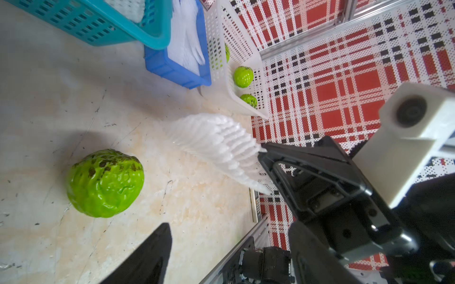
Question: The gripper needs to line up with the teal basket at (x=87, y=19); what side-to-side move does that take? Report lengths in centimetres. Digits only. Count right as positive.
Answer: -14.7

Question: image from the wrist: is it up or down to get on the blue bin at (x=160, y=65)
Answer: up

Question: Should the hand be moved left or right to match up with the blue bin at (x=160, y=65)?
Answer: left

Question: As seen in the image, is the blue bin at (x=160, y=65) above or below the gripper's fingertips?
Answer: above

